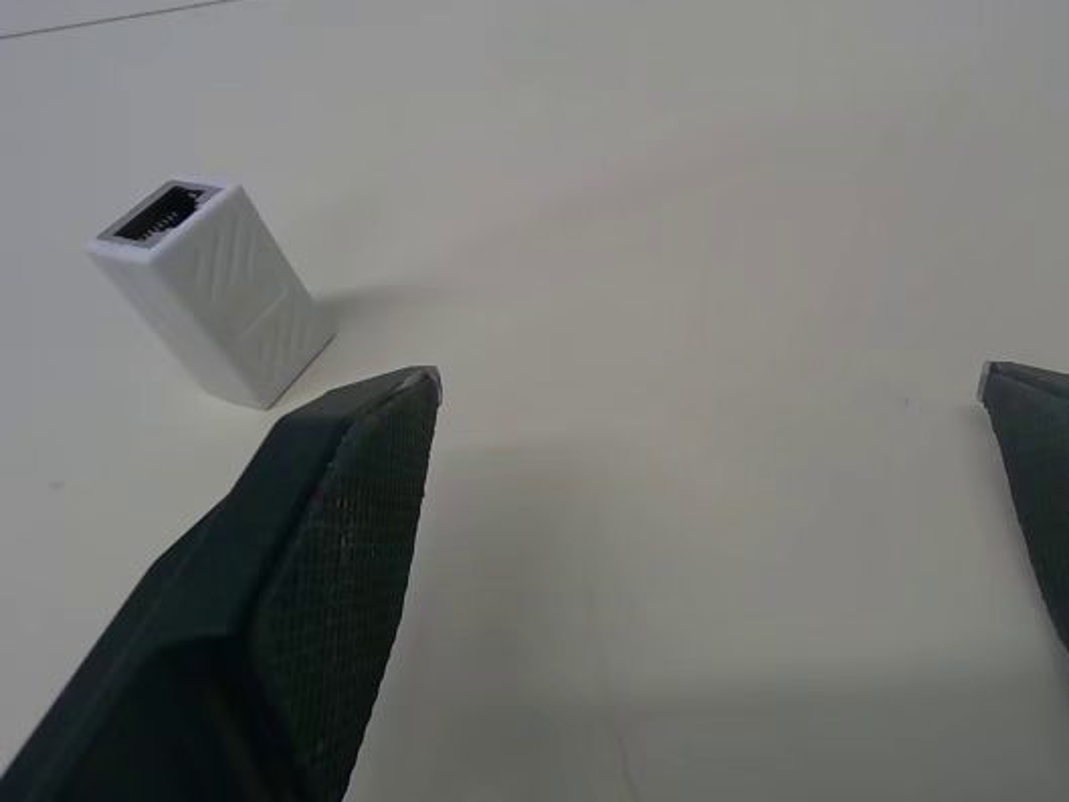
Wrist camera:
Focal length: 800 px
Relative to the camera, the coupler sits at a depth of 12.4 centimetres.
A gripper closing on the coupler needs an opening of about 2.5 centimetres.
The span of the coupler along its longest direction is 3.8 centimetres.
